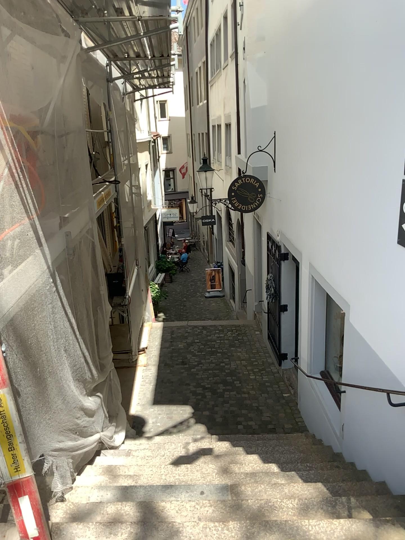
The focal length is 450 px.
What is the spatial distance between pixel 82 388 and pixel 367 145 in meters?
2.95

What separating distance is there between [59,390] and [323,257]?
277cm

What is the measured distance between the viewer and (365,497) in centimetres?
298

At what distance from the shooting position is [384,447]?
321cm

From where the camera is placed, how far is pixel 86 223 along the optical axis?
4.48 meters

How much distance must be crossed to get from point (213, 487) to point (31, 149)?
8.73 feet

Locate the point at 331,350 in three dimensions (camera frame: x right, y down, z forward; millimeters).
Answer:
(1263, 807, 4434)

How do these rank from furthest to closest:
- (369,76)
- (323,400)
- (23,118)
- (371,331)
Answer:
(323,400) → (371,331) → (369,76) → (23,118)

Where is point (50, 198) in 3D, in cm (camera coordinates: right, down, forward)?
(-107, -49, 315)

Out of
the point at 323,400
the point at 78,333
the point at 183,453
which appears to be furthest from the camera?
the point at 323,400

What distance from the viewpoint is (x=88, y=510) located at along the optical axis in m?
2.89

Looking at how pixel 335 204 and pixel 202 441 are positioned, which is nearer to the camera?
pixel 335 204

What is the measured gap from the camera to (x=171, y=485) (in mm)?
3387

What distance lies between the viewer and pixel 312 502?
9.41 feet

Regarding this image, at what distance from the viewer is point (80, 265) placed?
408 cm

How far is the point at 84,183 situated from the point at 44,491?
2.89 m

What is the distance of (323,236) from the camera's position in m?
4.44

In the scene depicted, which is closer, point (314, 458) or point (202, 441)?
point (314, 458)

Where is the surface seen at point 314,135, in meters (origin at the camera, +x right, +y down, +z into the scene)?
(1.11, -1.33, 4.48)

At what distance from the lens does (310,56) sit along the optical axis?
4.50 m

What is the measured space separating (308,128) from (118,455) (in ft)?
12.4

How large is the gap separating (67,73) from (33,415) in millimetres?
2396

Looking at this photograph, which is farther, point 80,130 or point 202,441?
point 202,441
